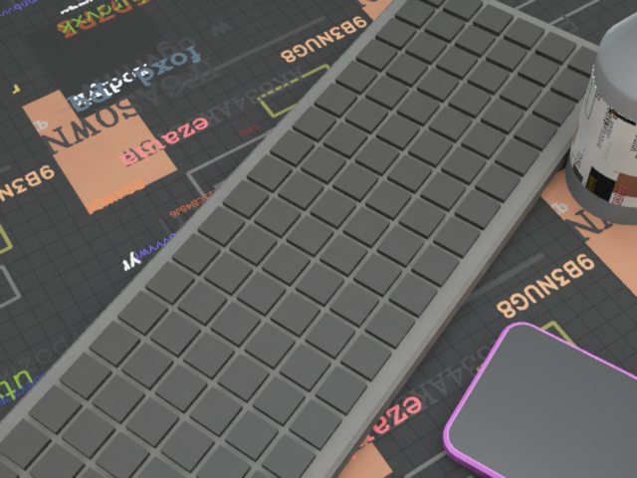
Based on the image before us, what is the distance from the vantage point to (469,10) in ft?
1.845

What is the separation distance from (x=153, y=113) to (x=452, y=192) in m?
0.168

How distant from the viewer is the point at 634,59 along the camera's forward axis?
43.1 cm

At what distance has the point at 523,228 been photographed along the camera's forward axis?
19.77 inches

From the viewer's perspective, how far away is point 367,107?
526 mm

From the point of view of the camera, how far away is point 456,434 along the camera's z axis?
435 millimetres

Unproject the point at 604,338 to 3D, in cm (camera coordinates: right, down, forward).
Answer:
(13.0, 4.5, 46.8)

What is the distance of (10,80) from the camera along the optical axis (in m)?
0.566

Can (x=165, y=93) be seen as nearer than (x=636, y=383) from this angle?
No

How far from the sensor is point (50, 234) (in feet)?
1.667

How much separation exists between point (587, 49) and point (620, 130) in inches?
4.18

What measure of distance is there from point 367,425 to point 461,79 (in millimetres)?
199

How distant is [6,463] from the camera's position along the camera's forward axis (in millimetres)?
427

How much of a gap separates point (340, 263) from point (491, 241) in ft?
0.234

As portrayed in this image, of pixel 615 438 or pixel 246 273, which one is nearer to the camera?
pixel 615 438

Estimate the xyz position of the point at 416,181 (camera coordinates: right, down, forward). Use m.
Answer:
(0.047, -0.028, 0.499)

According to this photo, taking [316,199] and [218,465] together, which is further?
[316,199]
